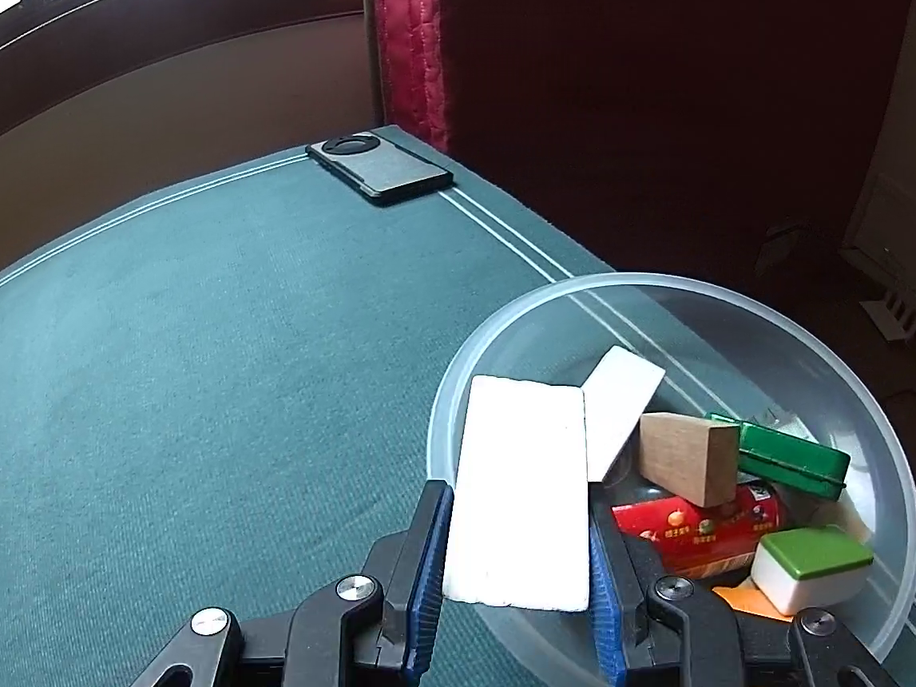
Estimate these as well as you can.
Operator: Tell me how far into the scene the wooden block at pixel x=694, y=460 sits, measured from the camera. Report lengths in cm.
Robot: about 16.0 cm
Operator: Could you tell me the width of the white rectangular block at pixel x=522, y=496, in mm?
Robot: about 29 mm
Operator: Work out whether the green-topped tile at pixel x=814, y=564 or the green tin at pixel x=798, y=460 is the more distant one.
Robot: the green tin
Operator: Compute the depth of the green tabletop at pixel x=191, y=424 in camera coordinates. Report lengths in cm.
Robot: about 20.4 cm
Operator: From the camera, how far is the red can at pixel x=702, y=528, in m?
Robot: about 0.157 m
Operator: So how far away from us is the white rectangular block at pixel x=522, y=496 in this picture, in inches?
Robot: about 4.1 in
